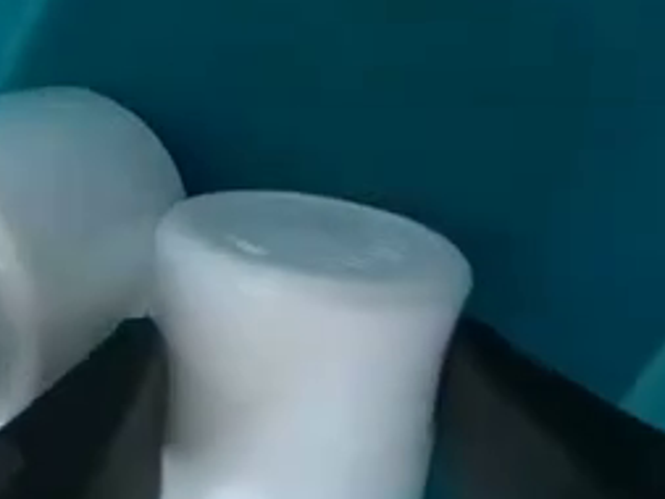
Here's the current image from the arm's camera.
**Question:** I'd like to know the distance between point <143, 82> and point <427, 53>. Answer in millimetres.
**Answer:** It comes to 43 mm.

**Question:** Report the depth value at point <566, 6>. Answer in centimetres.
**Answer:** It's 12.2 cm away.

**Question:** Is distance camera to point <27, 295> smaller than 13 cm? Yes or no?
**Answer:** yes

